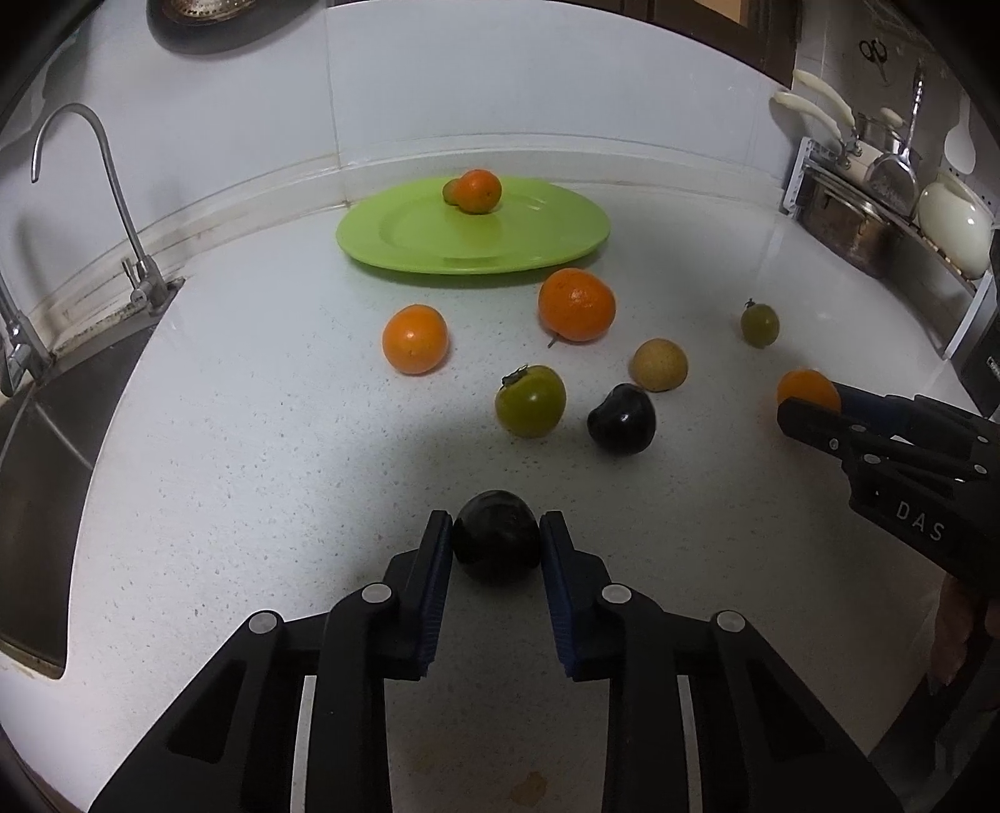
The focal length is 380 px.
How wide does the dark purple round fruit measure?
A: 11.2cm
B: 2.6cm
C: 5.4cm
B: 2.6cm
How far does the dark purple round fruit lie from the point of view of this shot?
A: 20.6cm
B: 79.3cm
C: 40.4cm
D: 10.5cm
D: 10.5cm
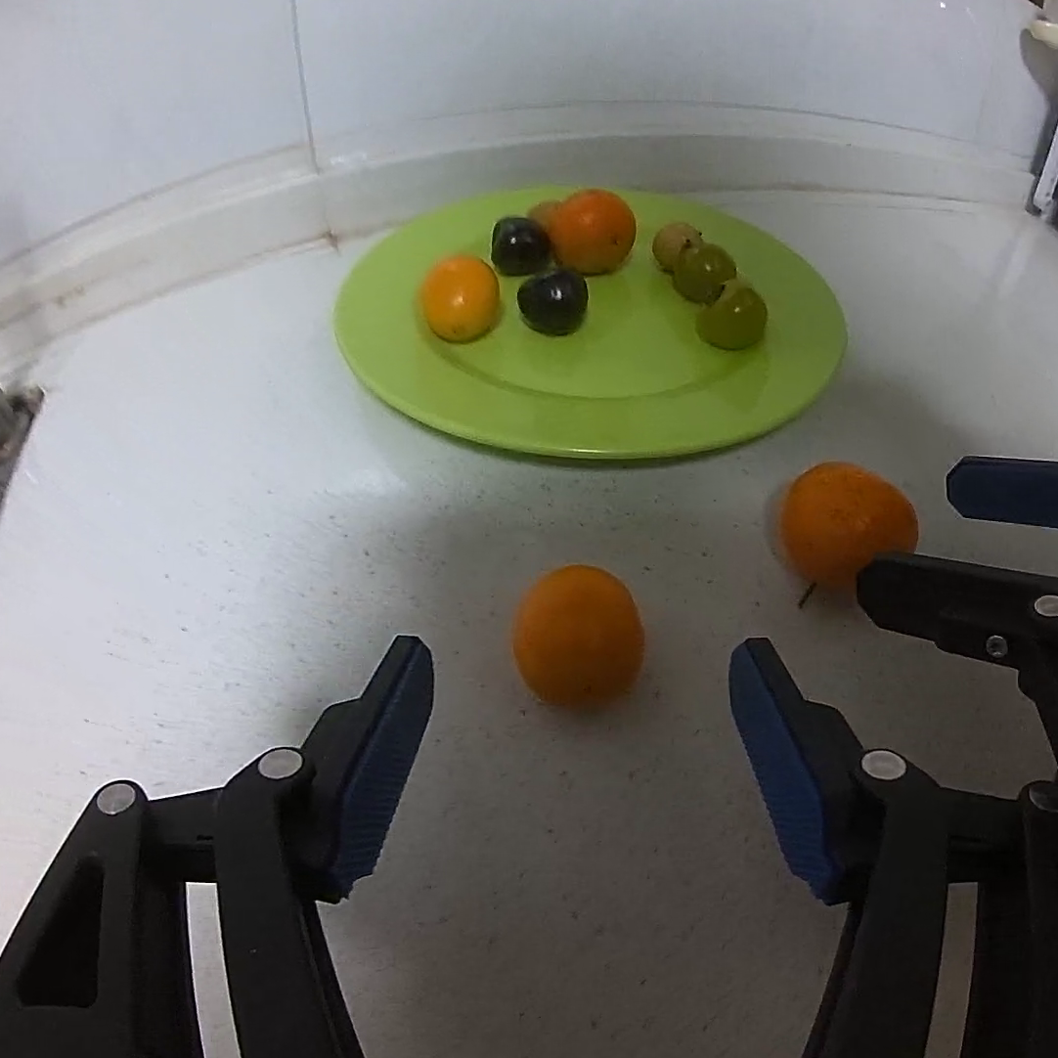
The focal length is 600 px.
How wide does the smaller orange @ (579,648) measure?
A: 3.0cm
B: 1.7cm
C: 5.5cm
A: 3.0cm
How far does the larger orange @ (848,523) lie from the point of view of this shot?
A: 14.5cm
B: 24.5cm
A: 14.5cm
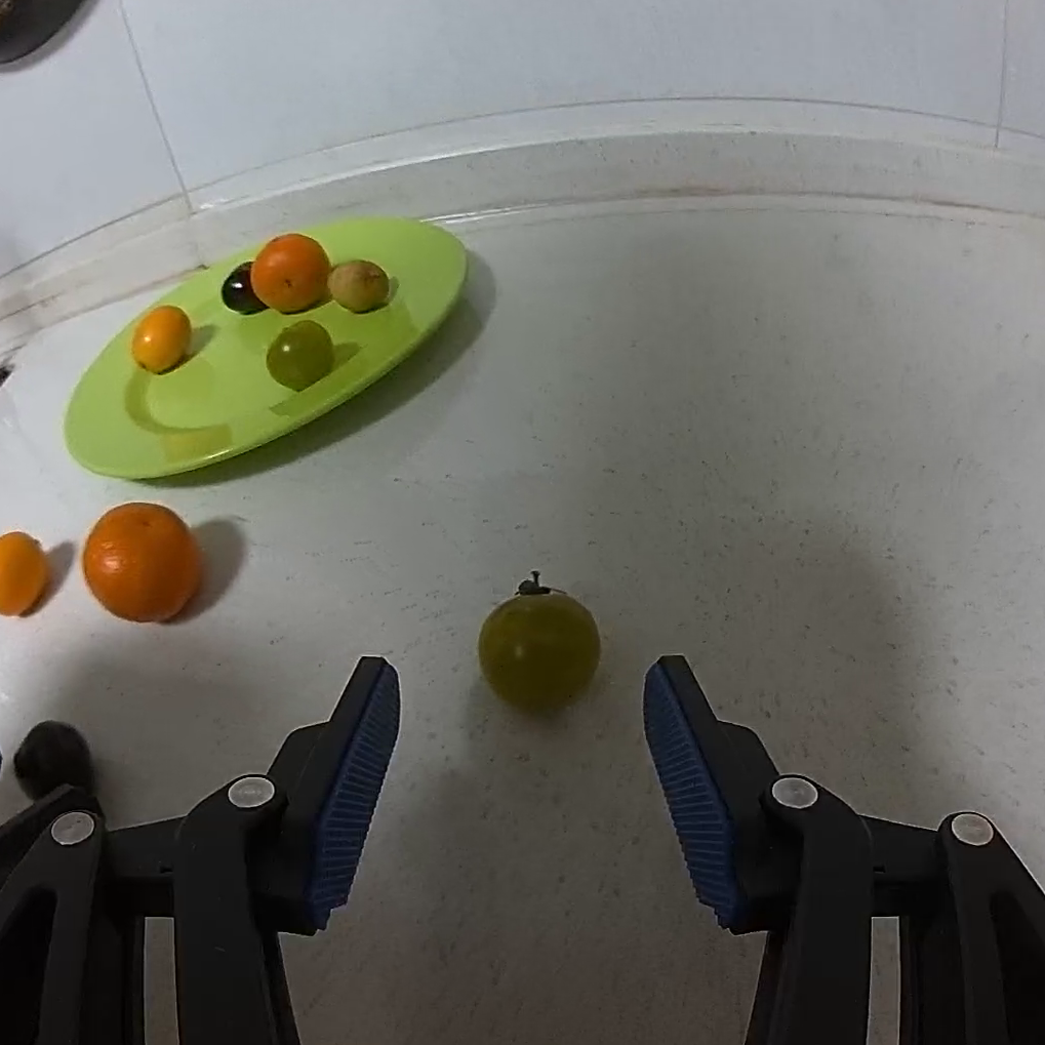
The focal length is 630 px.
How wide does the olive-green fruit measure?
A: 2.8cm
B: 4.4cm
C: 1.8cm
A: 2.8cm
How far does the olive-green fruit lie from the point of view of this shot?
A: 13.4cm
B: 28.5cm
A: 13.4cm
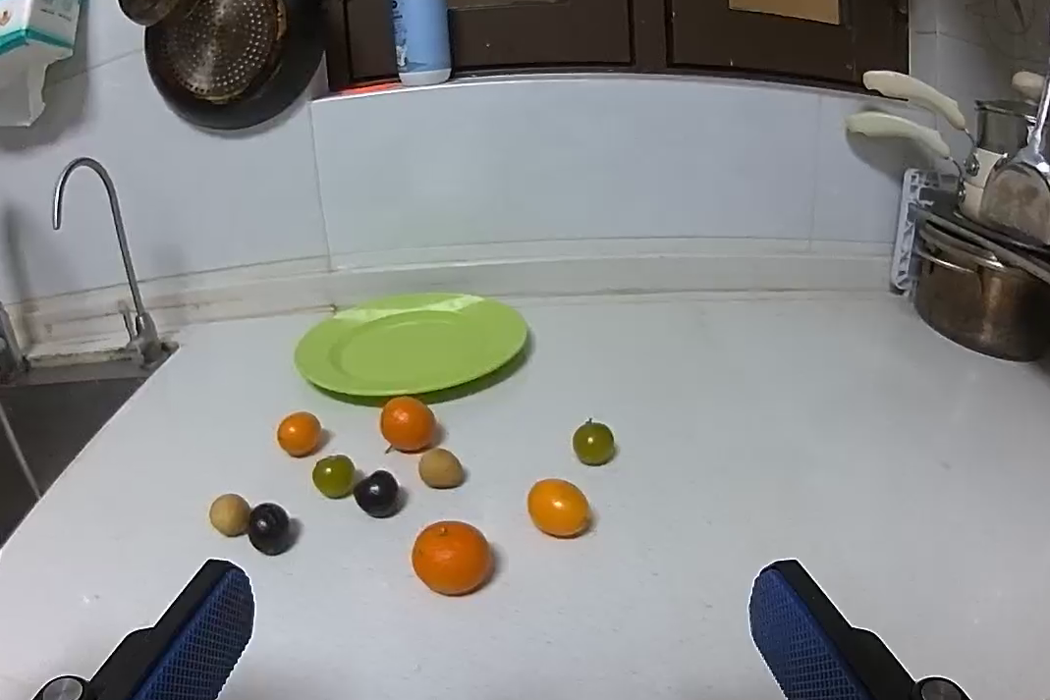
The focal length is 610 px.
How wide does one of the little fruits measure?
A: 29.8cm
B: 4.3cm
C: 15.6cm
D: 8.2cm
B: 4.3cm
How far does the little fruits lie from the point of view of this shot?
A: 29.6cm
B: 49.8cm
A: 29.6cm
